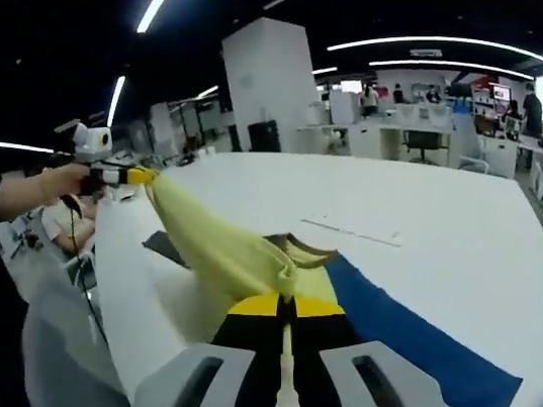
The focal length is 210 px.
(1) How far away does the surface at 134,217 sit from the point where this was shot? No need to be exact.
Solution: 0.84 meters.
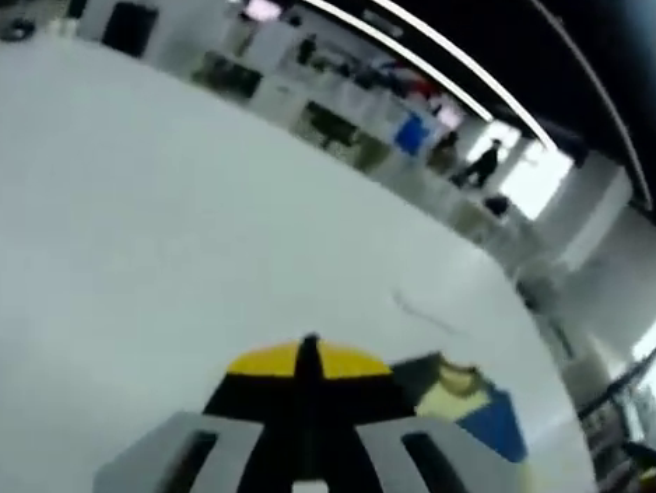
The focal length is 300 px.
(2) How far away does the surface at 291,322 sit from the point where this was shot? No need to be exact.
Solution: 0.36 meters.
